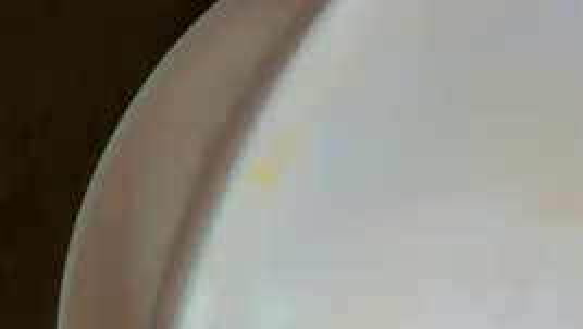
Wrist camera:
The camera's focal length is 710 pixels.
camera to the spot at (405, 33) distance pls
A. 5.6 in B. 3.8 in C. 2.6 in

A.

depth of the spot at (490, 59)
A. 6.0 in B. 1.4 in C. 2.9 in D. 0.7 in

A.

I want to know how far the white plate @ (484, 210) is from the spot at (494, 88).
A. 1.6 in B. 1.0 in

B.

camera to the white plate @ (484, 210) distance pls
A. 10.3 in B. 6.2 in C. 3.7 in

B.

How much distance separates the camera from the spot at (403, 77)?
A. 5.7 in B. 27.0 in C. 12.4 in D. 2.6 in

A.

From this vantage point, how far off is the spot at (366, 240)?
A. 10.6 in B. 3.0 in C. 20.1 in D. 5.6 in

D.

